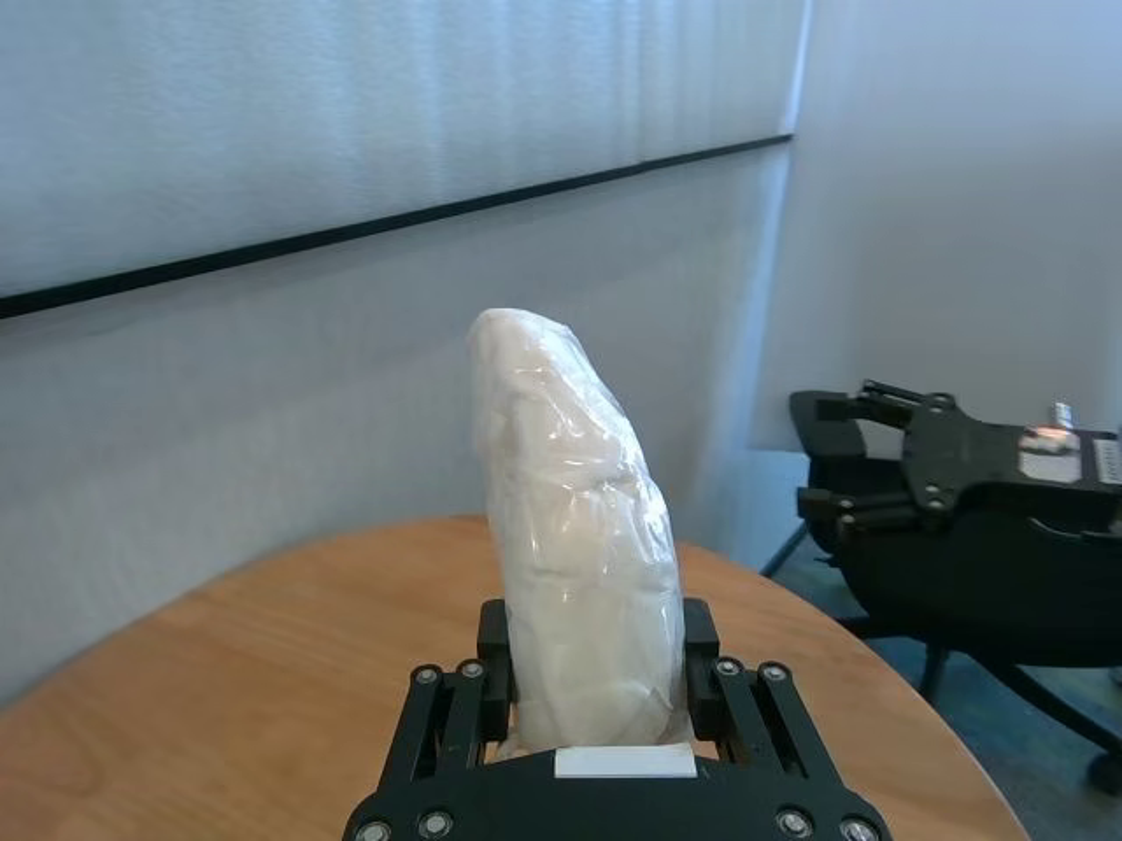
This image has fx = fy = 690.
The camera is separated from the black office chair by 96.7cm.
